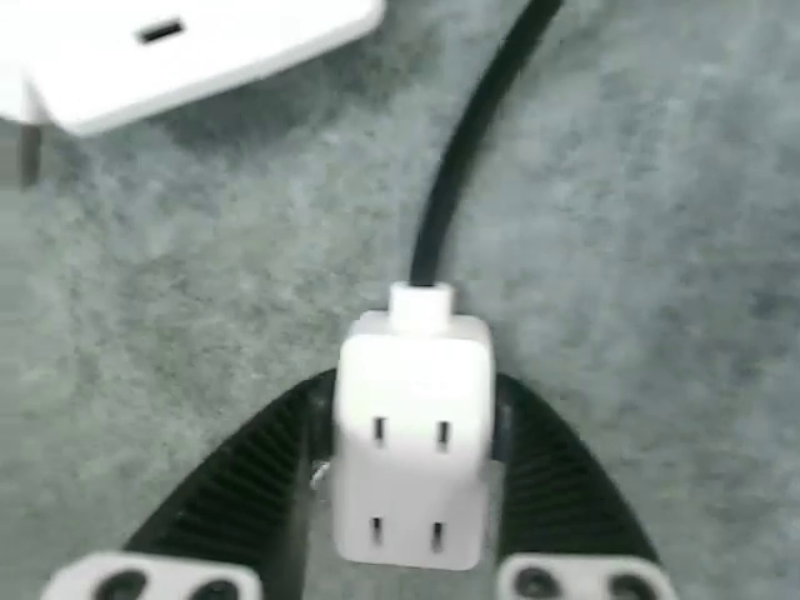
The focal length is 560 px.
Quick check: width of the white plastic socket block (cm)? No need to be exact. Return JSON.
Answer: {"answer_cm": 3}
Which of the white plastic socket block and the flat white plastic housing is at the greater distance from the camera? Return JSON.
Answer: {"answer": "white plastic socket block"}
